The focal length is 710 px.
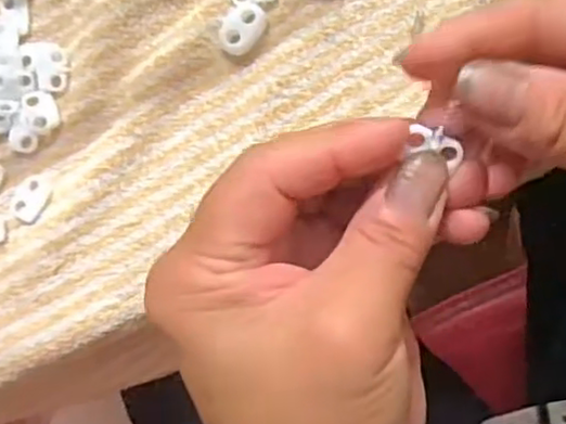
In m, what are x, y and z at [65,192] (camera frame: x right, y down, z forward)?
(-0.088, -0.009, 0.314)

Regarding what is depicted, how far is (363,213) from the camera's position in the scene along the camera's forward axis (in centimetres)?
19.2

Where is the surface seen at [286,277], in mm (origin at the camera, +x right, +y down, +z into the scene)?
(2, 17, 188)

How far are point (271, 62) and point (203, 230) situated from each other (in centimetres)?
12.3

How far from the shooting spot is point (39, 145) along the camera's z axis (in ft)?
1.040

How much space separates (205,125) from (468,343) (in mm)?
249

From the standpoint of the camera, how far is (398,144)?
0.188 m

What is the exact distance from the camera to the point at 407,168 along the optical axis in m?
0.191

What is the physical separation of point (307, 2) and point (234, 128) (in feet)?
0.199

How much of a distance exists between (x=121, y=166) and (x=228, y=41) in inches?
2.67

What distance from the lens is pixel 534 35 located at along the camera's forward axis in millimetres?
173

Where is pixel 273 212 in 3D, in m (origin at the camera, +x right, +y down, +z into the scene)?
(-0.002, 0.000, 0.184)

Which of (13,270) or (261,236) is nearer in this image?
(261,236)

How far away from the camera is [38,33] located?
319 millimetres

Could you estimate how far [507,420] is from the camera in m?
0.313

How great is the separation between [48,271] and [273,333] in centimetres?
16.9

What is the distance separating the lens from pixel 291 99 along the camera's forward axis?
29.0 centimetres

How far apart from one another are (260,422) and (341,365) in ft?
0.083

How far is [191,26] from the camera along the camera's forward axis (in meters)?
0.300
